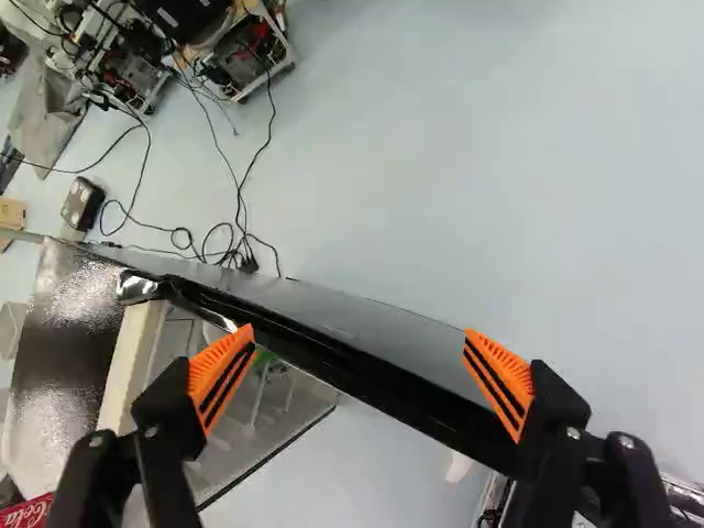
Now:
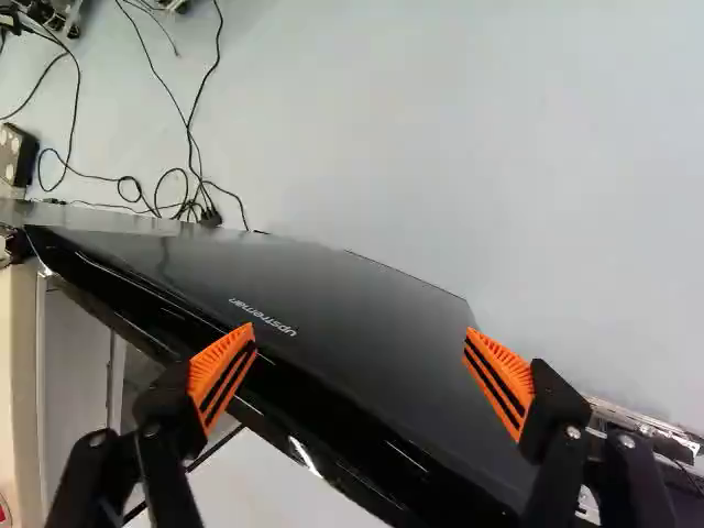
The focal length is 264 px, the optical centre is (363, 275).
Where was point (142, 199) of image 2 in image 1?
[191, 247]
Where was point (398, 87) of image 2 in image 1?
[416, 166]
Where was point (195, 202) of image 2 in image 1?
[237, 251]
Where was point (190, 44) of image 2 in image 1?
[248, 127]
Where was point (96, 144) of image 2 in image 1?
[157, 199]
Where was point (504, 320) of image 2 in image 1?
hidden
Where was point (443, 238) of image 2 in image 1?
[456, 291]
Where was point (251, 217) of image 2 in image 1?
[284, 265]
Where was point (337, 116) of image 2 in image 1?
[364, 186]
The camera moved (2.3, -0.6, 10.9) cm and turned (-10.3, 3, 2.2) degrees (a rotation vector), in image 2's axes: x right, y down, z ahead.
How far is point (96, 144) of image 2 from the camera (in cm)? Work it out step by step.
Match in image 1: (157, 199)
Lens distortion: too large to triangulate
Depth ≈ 140.8 cm
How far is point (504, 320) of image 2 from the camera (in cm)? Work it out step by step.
Match in image 1: hidden, so can't triangulate
Depth ≈ 82.8 cm
